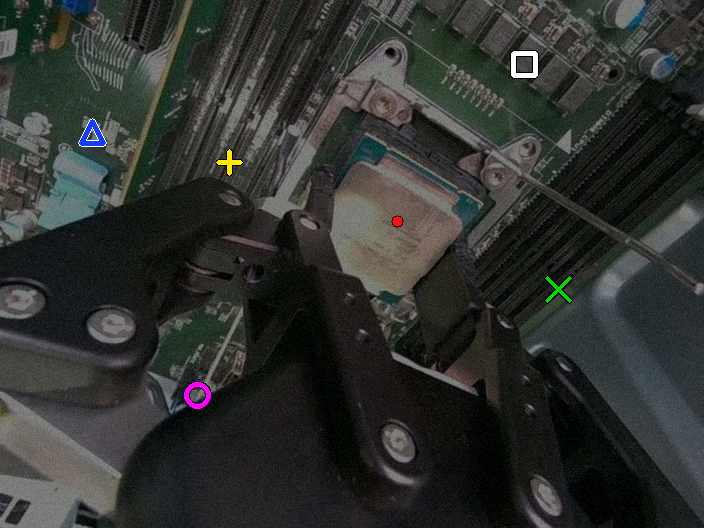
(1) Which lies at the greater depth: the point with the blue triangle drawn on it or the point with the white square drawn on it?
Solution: point with the blue triangle drawn on it
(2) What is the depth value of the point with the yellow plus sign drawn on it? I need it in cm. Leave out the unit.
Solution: 15.3
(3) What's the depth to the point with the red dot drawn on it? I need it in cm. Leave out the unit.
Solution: 14.3
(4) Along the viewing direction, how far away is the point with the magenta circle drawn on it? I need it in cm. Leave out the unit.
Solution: 22.8
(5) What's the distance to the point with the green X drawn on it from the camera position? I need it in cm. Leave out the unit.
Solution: 18.0
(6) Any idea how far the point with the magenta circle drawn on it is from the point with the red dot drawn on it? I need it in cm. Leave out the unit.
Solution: 15.3
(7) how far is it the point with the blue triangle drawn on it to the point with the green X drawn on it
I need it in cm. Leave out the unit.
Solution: 18.8
